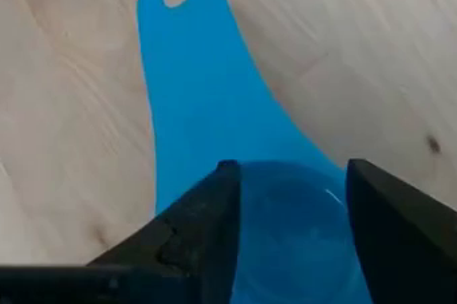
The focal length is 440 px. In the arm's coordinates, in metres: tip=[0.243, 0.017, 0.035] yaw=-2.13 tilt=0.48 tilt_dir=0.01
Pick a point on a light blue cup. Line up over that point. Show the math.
Light blue cup: pixel (208, 127)
Where the gripper would land: (308, 164)
Offset right in the picture ≈ -0.032 m
Offset up in the picture ≈ 0.012 m
Picture right, in the arm's axes = (cos(yaw), sin(yaw)) = (cos(-2.13), sin(-2.13)) = (-0.531, -0.848)
Picture up, in the arm's axes = (-sin(yaw), cos(yaw)) = (0.848, -0.531)
Move = offset right · picture right + offset up · picture up = -0.032 · (-0.531, -0.848) + 0.012 · (0.848, -0.531) = (0.027, 0.021) m
Goal = tip + move = (0.243, 0.017) + (0.027, 0.021) = (0.270, 0.038) m
Length of the move = √(0.027² + 0.021²) = 0.034 m
Lined up to begin with (within 0.02 m)? 0.034 ≥ 0.02, so no
